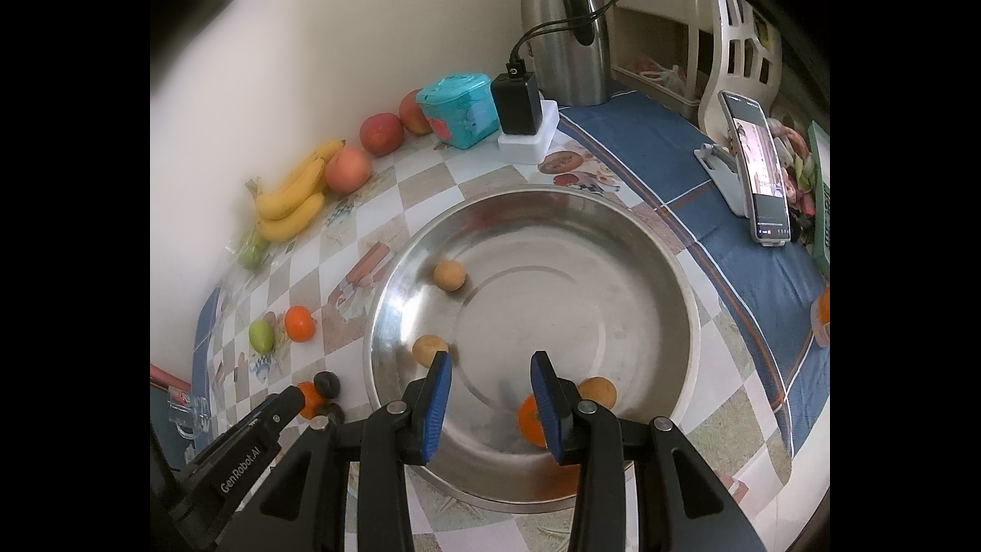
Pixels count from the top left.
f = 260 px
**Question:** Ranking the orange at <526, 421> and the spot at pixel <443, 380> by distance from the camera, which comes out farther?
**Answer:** the orange at <526, 421>

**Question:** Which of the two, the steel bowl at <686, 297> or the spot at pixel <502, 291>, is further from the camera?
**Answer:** the spot at pixel <502, 291>

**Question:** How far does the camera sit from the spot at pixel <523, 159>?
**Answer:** approx. 25.8 cm

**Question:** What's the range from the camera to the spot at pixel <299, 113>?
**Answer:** approx. 28.5 cm

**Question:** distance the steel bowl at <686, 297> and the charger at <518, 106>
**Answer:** approx. 22.3 cm

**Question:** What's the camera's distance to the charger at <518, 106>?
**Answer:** approx. 20.7 cm

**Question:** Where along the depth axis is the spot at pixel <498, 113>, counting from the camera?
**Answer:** approx. 22.2 cm

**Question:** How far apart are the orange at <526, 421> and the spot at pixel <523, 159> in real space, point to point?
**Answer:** approx. 25.2 cm

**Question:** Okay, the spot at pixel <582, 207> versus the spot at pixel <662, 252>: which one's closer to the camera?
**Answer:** the spot at pixel <662, 252>

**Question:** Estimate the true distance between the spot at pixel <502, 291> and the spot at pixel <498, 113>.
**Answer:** approx. 18.3 cm

